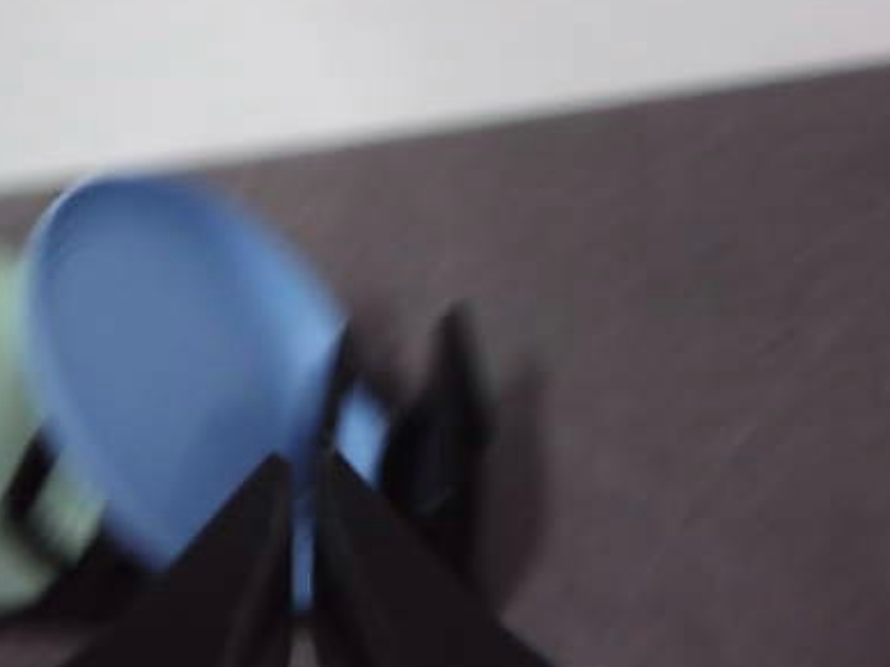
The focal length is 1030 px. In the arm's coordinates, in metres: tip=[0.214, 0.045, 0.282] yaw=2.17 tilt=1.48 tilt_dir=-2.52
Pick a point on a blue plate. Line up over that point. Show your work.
Blue plate: pixel (177, 358)
Spot straight below the gripper: below the picture
Error right in the picture ≈ -0.095 m
Error up in the picture ≈ 0.274 m
Picture right, in the arm's axes = (cos(yaw), sin(yaw)) = (cos(2.17), sin(2.17)) = (-0.564, 0.826)
Picture up, in the arm's axes = (-sin(yaw), cos(yaw)) = (-0.826, -0.564)
Move = error right × picture right + error up × picture up = -0.095 × (-0.564, 0.826) + 0.274 × (-0.826, -0.564) = (-0.173, -0.233) m
New position = tip + move = (0.214, 0.045) + (-0.173, -0.233) = (0.041, -0.188) m
Length of the move = √((-0.173)² + (-0.233)²) = 0.290 m
Lined up already (within 0.02 m)? 0.290 ≥ 0.02, so no
